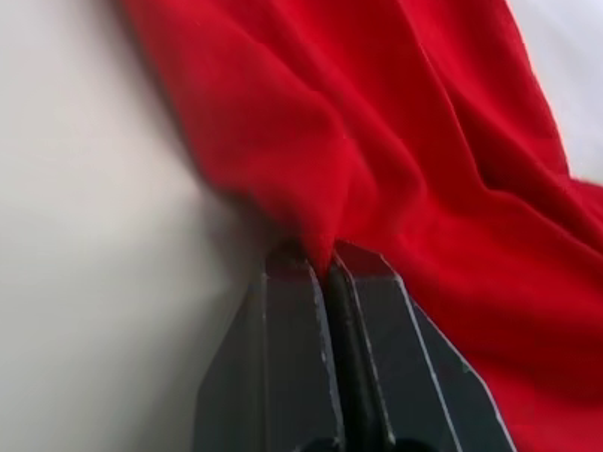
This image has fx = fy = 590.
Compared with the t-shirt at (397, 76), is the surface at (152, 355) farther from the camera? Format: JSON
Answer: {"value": false}
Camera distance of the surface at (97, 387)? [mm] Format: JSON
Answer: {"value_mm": 77}
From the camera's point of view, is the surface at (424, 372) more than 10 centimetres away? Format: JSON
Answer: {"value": false}
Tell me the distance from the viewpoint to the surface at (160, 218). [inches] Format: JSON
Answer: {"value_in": 3.7}
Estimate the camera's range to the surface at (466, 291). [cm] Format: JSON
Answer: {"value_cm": 11.1}
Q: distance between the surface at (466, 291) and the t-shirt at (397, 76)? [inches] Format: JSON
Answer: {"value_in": 1.9}
